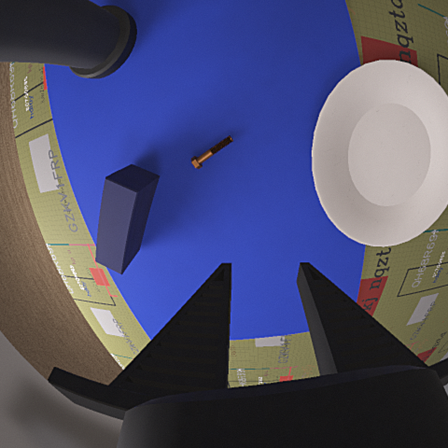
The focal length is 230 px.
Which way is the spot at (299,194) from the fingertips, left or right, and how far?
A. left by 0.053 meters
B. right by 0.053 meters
B
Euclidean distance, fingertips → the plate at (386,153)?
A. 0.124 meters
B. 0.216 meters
B
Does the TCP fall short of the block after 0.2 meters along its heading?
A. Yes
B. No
B
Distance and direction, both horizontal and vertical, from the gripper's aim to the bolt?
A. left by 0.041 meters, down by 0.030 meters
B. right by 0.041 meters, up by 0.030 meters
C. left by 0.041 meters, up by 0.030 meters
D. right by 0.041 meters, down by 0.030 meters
C
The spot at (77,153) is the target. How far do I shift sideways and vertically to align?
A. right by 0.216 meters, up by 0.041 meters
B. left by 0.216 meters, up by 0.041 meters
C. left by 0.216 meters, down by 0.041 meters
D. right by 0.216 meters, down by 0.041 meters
B
